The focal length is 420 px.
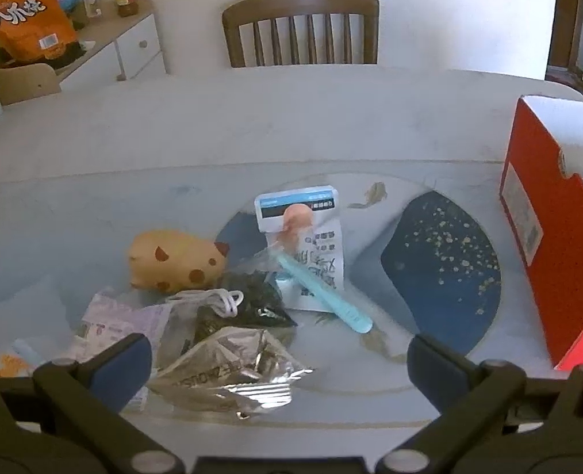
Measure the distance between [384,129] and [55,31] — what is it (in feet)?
2.305

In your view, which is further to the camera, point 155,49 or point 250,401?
point 155,49

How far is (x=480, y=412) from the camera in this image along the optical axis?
68 mm

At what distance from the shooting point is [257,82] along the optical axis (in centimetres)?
64.2

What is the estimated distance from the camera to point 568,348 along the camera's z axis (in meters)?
0.232

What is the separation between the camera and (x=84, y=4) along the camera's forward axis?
3.672 feet

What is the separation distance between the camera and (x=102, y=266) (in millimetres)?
364

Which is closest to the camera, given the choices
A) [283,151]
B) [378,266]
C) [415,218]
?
[378,266]

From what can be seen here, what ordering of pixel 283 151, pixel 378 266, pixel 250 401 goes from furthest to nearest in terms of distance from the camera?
1. pixel 283 151
2. pixel 378 266
3. pixel 250 401

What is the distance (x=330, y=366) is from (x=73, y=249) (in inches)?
10.79

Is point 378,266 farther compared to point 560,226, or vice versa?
point 378,266

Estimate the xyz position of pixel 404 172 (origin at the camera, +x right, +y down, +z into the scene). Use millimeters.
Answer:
(118, -67, 434)

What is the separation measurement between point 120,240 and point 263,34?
0.977 m

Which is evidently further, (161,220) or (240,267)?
(161,220)

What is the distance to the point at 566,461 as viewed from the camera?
0.049m

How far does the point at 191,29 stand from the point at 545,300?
129.5 cm

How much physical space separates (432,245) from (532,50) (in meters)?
1.230

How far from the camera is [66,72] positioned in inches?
30.33

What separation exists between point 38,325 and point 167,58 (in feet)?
3.958

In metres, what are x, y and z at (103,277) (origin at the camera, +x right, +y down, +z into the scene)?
(-0.165, 0.036, 0.352)

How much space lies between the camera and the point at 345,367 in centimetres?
27.5

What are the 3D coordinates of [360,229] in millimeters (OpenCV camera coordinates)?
(61, -6, 375)

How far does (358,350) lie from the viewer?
28.5 cm
